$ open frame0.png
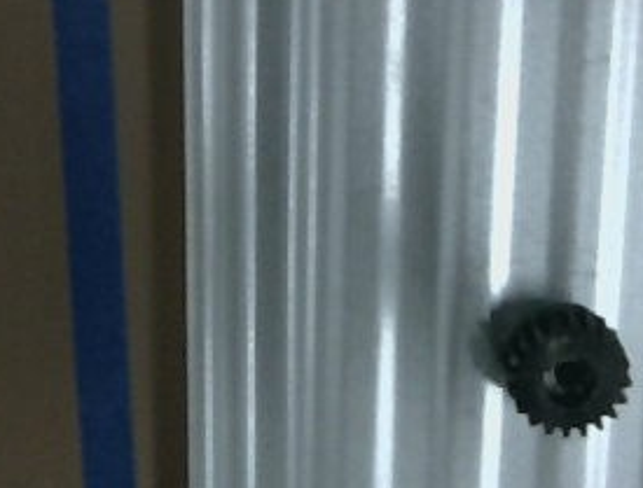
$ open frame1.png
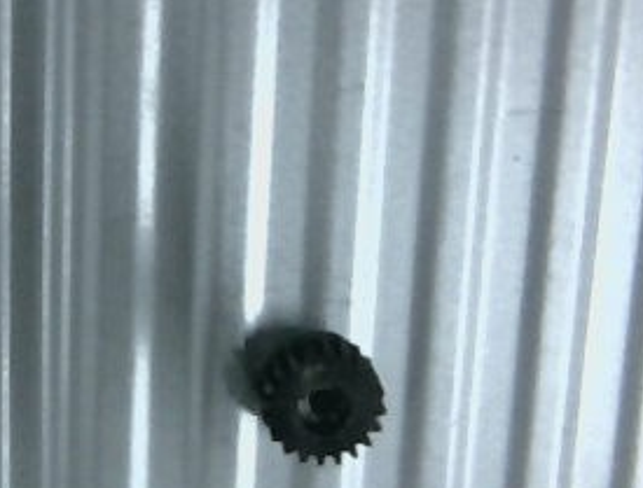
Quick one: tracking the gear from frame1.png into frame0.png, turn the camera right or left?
right
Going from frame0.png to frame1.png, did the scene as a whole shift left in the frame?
yes
